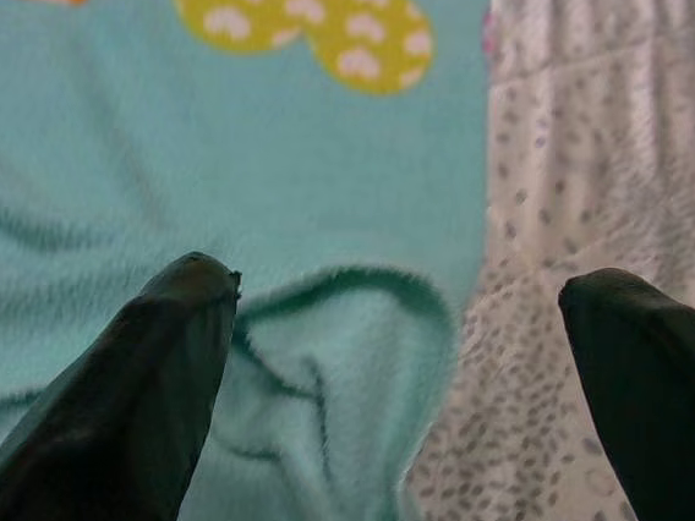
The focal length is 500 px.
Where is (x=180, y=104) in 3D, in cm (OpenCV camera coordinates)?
(-6.8, -6.4, 20.7)

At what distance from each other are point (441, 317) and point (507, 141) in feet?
0.444

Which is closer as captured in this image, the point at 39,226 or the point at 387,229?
the point at 39,226

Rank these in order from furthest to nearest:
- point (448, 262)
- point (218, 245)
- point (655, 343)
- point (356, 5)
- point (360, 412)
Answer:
1. point (356, 5)
2. point (448, 262)
3. point (218, 245)
4. point (360, 412)
5. point (655, 343)

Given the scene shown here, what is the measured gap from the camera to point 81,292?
153mm

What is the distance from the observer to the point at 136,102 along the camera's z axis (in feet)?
0.664

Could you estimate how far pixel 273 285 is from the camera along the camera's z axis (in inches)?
5.96

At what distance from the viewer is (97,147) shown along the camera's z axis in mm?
188

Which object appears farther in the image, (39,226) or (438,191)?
(438,191)

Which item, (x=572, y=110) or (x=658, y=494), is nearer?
(x=658, y=494)

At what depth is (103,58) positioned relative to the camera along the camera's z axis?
0.684 feet

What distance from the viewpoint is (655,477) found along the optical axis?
72 mm

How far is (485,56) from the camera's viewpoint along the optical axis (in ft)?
0.890

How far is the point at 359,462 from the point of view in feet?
0.469

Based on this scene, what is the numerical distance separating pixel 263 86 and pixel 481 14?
0.148 metres

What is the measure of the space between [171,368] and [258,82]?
0.591 feet

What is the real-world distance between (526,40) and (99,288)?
26.7 centimetres

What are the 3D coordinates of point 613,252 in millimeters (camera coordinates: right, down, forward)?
(128, -4, 236)

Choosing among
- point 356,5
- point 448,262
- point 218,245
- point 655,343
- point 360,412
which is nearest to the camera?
point 655,343

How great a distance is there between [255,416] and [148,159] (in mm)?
106

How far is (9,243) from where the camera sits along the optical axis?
160 millimetres

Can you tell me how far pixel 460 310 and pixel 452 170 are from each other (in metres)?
0.069

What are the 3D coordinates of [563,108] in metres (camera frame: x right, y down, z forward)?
(0.120, -0.084, 0.274)
